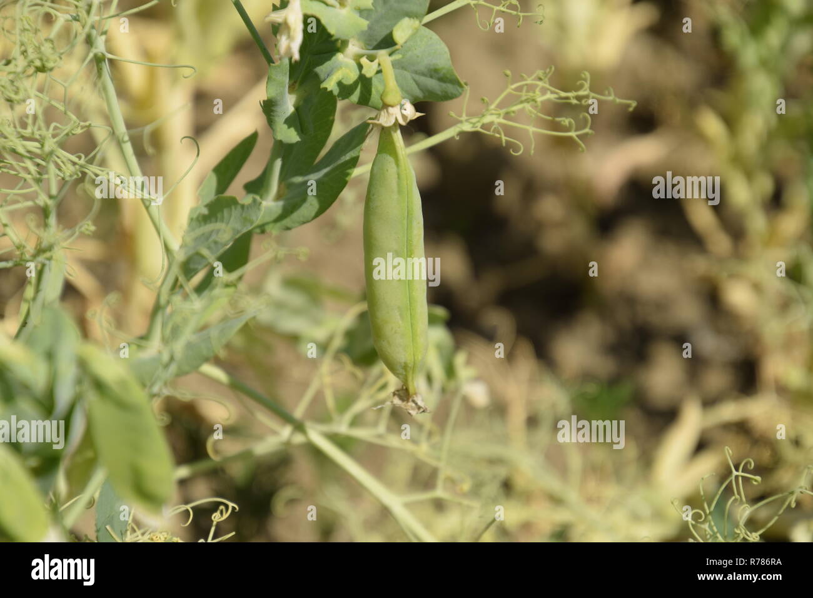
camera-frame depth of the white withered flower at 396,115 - 25.6 centimetres
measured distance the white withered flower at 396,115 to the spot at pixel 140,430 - 9.1 centimetres
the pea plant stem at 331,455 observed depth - 31.8 centimetres
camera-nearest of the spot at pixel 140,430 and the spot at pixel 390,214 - the spot at pixel 140,430
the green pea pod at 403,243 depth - 26.3 centimetres
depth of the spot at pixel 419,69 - 26.6 centimetres
